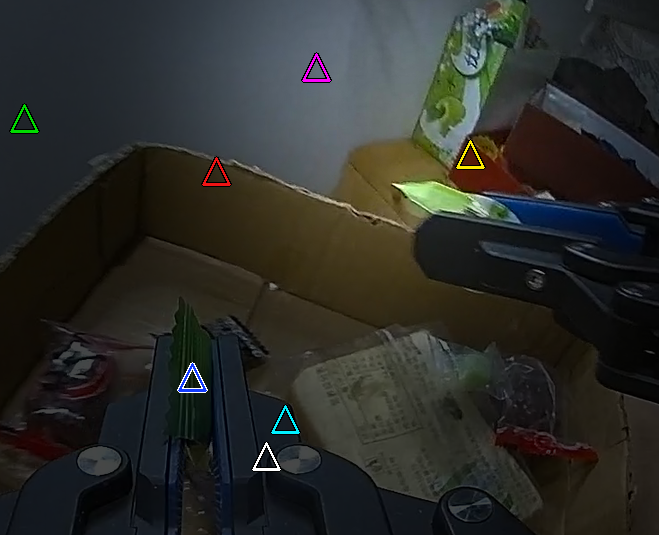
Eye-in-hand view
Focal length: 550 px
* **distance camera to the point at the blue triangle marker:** 98mm.
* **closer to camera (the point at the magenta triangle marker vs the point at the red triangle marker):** The point at the red triangle marker.
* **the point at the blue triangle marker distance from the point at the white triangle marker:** 23mm.
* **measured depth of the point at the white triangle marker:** 84mm.
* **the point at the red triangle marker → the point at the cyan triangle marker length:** 183mm.
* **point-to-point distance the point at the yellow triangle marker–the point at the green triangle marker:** 666mm.
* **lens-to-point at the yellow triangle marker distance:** 872mm.
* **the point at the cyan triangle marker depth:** 95mm.
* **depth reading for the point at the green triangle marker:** 525mm.
